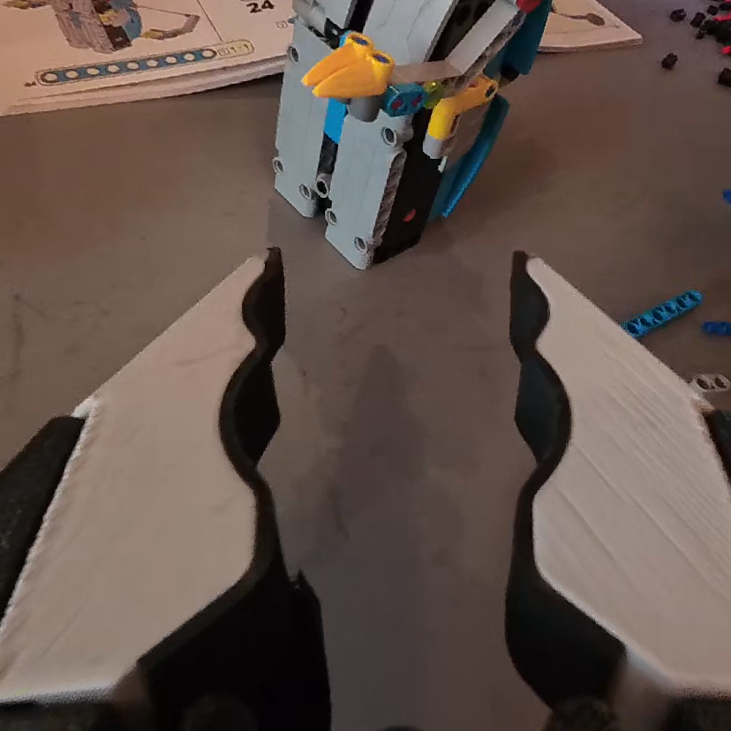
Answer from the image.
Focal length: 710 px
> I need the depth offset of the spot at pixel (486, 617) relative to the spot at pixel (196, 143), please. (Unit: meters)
-0.091 m
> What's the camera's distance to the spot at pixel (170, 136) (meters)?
0.291 m
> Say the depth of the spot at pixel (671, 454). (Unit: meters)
0.085 m
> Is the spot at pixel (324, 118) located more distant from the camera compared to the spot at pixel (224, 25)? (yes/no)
no
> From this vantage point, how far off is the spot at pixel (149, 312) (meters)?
0.238 m
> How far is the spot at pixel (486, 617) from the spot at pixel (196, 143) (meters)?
0.212 m
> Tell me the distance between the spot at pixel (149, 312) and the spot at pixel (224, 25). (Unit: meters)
0.164 m
